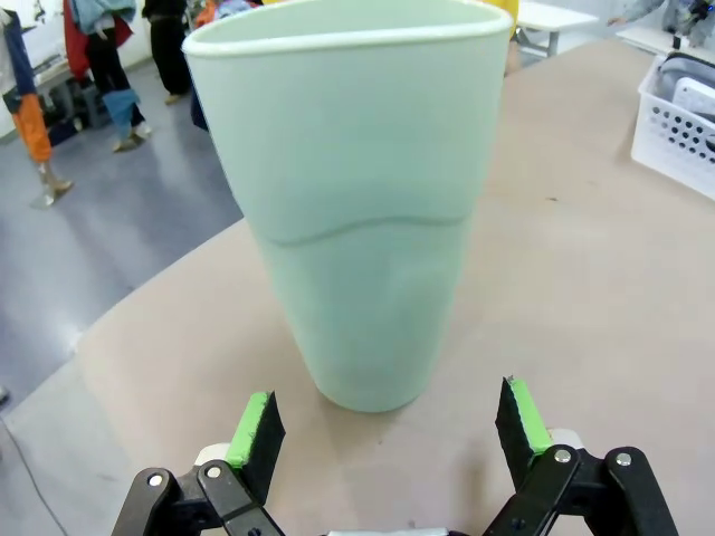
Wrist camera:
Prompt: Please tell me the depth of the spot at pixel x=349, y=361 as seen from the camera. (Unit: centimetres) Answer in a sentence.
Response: From the viewpoint of this photo, the spot at pixel x=349, y=361 is 15.0 cm away.

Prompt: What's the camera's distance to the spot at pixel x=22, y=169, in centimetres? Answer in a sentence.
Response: Seen from the camera, the spot at pixel x=22, y=169 lies at a depth of 288.7 cm.

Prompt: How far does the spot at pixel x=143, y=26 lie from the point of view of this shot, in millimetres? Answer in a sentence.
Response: The spot at pixel x=143, y=26 has a depth from the camera of 3493 mm.

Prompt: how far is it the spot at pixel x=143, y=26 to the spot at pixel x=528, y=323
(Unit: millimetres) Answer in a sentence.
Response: In the real scene, the spot at pixel x=143, y=26 and the spot at pixel x=528, y=323 are separated by 4996 mm, point to point.

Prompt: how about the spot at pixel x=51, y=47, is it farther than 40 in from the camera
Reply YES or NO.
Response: YES

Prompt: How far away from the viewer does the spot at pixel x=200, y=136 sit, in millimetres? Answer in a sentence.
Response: Seen from the camera, the spot at pixel x=200, y=136 lies at a depth of 2582 mm.

